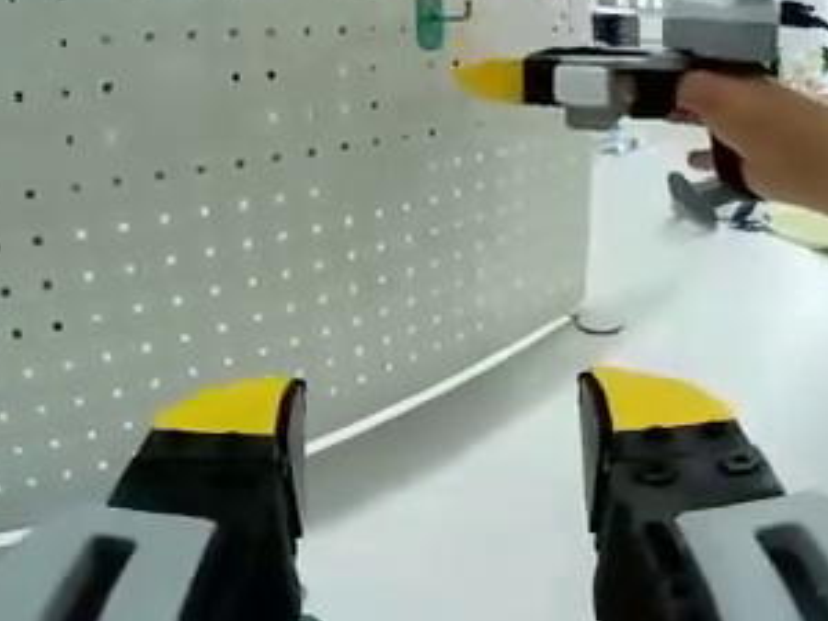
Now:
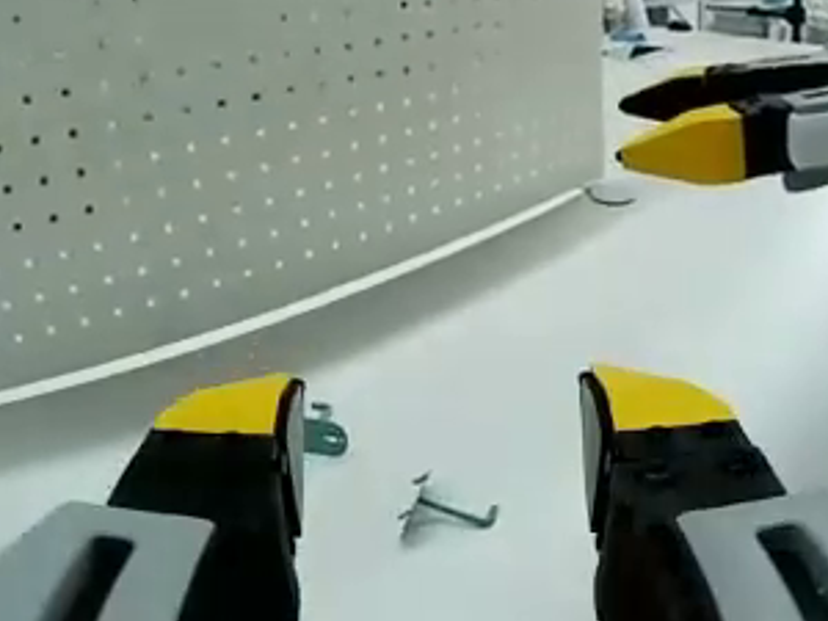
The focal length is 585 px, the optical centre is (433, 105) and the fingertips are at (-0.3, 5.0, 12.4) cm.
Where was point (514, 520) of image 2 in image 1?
out of view
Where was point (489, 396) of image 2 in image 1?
[478, 570]
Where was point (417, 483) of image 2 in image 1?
out of view
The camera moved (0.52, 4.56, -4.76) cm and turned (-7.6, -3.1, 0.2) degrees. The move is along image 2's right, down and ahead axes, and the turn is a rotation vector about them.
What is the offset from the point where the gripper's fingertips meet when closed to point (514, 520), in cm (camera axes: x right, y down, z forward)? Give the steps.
Match in image 1: out of view, so can't triangulate
Estimated depth: about 23.8 cm
Right of the camera: about 4.1 cm
Down from the camera: about 20.9 cm
Offset = (right, down, depth) - fingertips = (4.1, 20.9, 23.8) - (-0.3, 5.0, 12.4) = (4.4, 15.9, 11.4) cm
Would closing now pinch that exact spot? no
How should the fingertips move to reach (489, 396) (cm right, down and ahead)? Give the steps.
Match in image 1: (478, 570)
Lens distortion: too large to triangulate
Estimated depth: about 33.8 cm
Right of the camera: about 3.6 cm
Down from the camera: about 18.5 cm
Offset = (right, down, depth) - fingertips = (3.6, 18.5, 33.8) - (-0.3, 5.0, 12.4) = (3.9, 13.5, 21.4) cm
Would closing now pinch that exact spot? no
